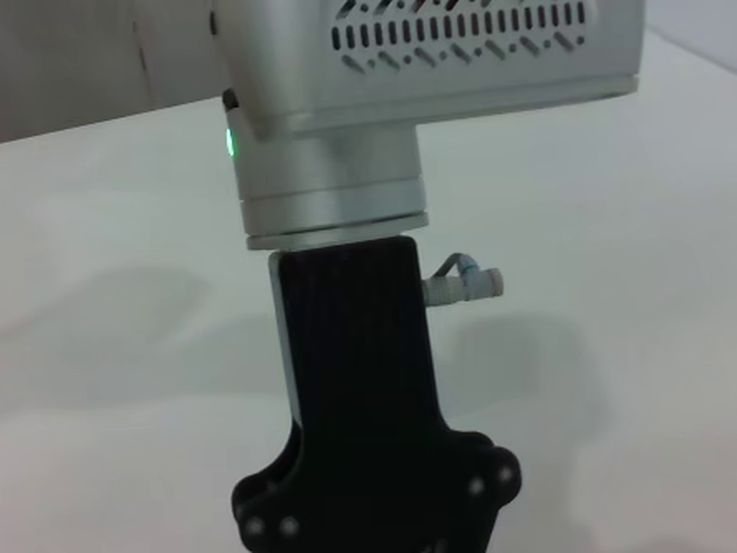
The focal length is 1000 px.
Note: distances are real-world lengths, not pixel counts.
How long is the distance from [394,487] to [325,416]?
0.028 metres

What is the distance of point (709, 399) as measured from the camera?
464 mm

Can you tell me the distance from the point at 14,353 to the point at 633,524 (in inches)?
12.62

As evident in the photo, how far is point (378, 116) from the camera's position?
25.8cm

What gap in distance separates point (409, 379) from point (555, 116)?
47.8cm

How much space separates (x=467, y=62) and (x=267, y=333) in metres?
0.291

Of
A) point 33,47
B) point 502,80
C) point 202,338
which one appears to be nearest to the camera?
point 502,80

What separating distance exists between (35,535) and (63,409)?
3.13 inches

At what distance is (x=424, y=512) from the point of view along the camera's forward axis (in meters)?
0.283

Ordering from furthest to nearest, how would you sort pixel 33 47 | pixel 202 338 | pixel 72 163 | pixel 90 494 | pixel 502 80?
pixel 33 47
pixel 72 163
pixel 202 338
pixel 90 494
pixel 502 80

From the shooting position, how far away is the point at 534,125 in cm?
71.1

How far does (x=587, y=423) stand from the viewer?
45.6 cm

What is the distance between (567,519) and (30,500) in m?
0.228

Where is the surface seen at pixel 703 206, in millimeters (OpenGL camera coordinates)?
(199, 42, -604)

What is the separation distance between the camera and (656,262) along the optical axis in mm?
559

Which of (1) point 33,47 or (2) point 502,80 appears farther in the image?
(1) point 33,47

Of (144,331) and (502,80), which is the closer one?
(502,80)

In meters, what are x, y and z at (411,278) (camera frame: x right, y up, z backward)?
(0.012, -0.001, -0.278)

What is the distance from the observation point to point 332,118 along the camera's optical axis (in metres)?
0.254

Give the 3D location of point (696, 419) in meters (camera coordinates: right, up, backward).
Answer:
(0.146, -0.064, -0.454)

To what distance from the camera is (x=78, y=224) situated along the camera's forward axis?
63.7cm

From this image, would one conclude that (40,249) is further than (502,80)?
Yes

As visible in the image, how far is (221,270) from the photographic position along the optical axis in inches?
22.83
